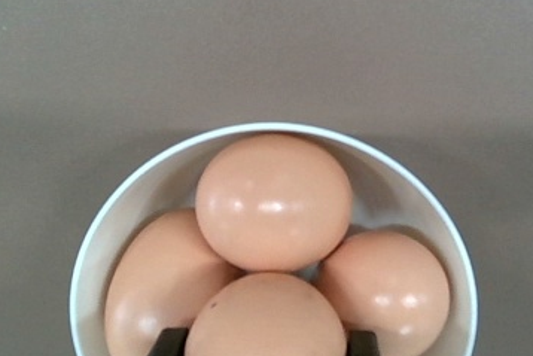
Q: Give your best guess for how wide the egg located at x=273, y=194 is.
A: Maybe 0.043 m.
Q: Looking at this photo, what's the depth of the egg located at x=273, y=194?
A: 0.151 m, roughly.
